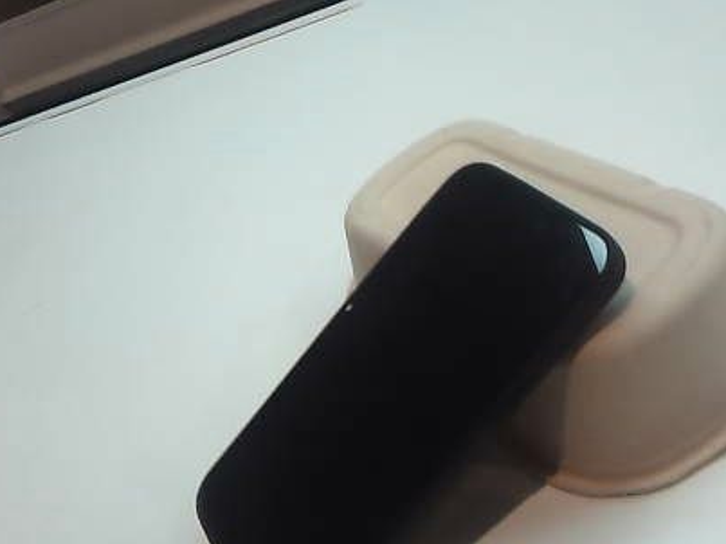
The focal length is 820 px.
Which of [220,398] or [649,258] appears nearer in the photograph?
[649,258]

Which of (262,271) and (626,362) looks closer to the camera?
(626,362)

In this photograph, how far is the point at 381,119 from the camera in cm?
49.2

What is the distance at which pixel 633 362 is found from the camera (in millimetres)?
246

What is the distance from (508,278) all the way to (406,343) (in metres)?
0.04

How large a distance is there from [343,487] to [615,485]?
3.44 inches

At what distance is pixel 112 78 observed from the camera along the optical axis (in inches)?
28.36

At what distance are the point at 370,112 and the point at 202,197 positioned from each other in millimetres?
116

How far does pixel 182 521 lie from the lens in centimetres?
32.4

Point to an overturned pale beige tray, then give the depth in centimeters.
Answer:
(678,359), 24.9 centimeters

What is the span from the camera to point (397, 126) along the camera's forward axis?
1.573 ft

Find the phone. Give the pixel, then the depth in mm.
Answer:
(409,377), 263 mm

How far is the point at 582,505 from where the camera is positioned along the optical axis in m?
0.27

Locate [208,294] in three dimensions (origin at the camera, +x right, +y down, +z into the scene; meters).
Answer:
(-0.081, 0.012, 0.430)

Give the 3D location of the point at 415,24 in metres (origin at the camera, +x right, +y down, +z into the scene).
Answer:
(0.036, -0.171, 0.568)

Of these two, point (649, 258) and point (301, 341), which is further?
point (301, 341)

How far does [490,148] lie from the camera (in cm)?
34.0

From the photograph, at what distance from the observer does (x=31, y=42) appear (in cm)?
77.5

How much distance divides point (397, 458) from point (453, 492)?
0.145 ft
